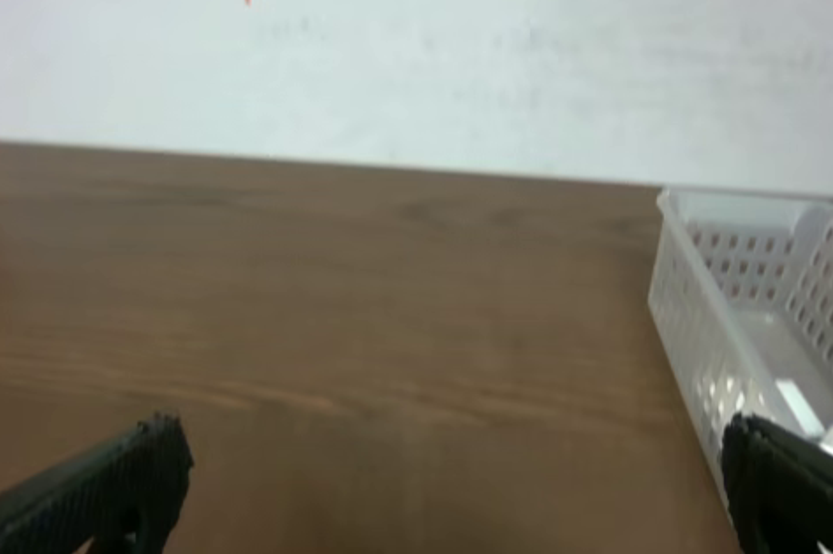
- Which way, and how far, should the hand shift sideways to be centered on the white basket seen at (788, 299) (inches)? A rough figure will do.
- Measured left/right from the fingertips, the white basket seen at (788, 299) sits 10 inches right.
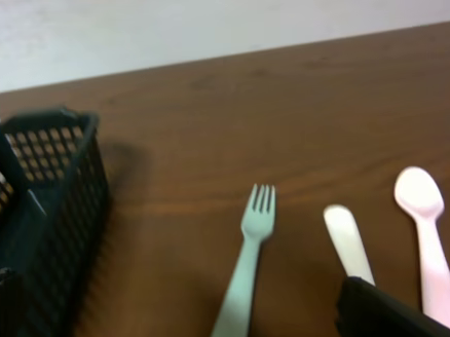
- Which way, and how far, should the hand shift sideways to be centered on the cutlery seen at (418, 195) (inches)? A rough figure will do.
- Measured left/right from the fingertips, the cutlery seen at (418, 195) sits 8 inches right.
